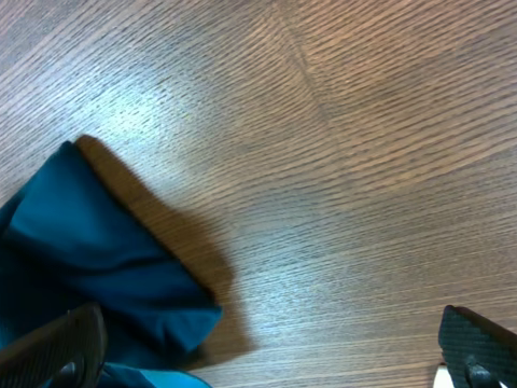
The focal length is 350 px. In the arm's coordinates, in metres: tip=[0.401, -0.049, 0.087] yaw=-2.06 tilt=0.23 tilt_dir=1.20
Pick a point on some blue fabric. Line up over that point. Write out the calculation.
Blue fabric: at (61, 252)
Going straight down, the gripper lands at: (323, 179)
Offset right in the picture ≈ -0.164 m
Offset up in the picture ≈ -0.061 m
Picture right, in the arm's axes = (cos(yaw), sin(yaw)) = (cos(-2.06), sin(-2.06)) = (-0.470, -0.883)
Picture up, in the arm's axes = (-sin(yaw), cos(yaw)) = (0.883, -0.470)
Move = offset right × picture right + offset up × picture up = -0.164 × (-0.470, -0.883) + (-0.061) × (0.883, -0.470) = (0.023, 0.173) m
New position = tip + move = (0.401, -0.049) + (0.023, 0.173) = (0.424, 0.124) m
Length of the move = √(0.023² + 0.173²) = 0.175 m
Lined up before moving (within 0.02 m)? 0.175 ≥ 0.02, so no
